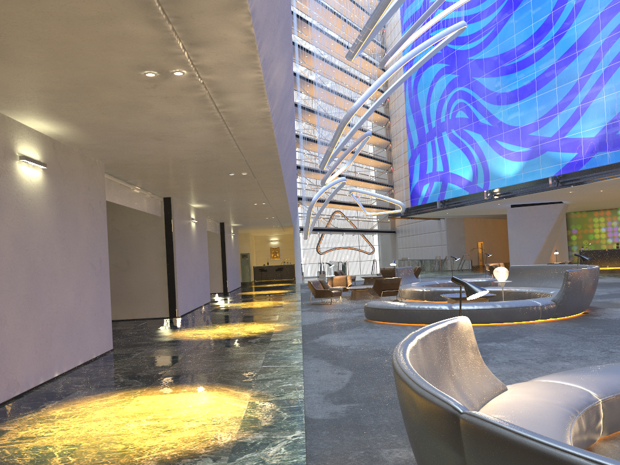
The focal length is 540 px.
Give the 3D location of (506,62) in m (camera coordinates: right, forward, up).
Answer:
(11.11, 30.35, 10.64)

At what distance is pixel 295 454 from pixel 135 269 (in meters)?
12.2

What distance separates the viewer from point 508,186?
92.6 feet

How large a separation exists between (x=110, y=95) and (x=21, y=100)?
1018mm

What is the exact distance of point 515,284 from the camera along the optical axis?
48.2 feet

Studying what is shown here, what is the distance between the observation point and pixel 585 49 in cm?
2511

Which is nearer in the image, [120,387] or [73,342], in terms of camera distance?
[120,387]

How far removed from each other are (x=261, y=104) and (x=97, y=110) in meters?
2.01

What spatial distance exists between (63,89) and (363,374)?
4.77m

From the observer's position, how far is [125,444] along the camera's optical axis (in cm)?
457

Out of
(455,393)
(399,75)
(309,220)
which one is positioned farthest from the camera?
(399,75)

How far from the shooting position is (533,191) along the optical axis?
26565 mm

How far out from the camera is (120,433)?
4881 millimetres

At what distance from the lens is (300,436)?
179 inches

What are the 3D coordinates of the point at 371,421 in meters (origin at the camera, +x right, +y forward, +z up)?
(0.55, 4.82, -1.54)

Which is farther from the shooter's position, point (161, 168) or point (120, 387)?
point (161, 168)

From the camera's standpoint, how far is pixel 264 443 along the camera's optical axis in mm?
4424

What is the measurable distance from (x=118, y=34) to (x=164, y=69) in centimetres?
86

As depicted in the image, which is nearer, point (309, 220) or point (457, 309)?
point (457, 309)

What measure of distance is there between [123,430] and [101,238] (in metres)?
5.35

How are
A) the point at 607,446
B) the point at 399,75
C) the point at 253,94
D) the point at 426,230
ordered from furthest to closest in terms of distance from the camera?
the point at 399,75, the point at 426,230, the point at 253,94, the point at 607,446

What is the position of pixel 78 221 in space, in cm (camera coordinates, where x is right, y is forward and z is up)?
(-372, 861, 47)

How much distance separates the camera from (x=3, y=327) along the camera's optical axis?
6.30 metres
